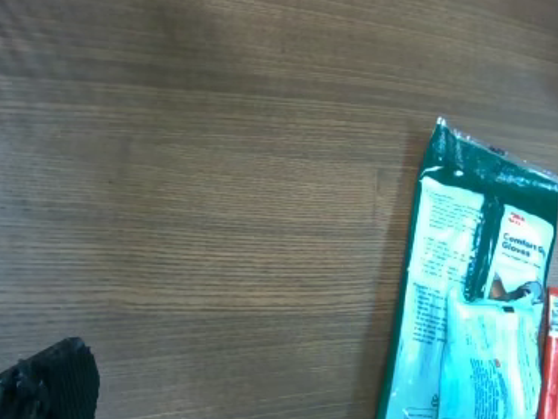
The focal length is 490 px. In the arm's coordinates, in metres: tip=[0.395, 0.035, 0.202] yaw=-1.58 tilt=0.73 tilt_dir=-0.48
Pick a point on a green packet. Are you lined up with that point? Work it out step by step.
Green packet: pixel (487, 197)
Spot straight below the gripper: (210, 308)
Error right in the image ≈ 0.197 m
Error up in the image ≈ 0.081 m
Image right, in the arm's axes = (cos(yaw), sin(yaw)) = (cos(-1.58), sin(-1.58)) = (-0.009, -1.000)
Image up, in the arm's axes = (-sin(yaw), cos(yaw)) = (1.000, -0.009)
Move = error right × image right + error up × image up = 0.197 × (-0.009, -1.000) + 0.081 × (1.000, -0.009) = (0.079, -0.198) m
Target = tip + move = (0.395, 0.035) + (0.079, -0.198) = (0.474, -0.163) m
Distance to move = √(0.079² + (-0.198)²) = 0.213 m
Lined up (within 0.02 m)? 0.213 ≥ 0.02, so no
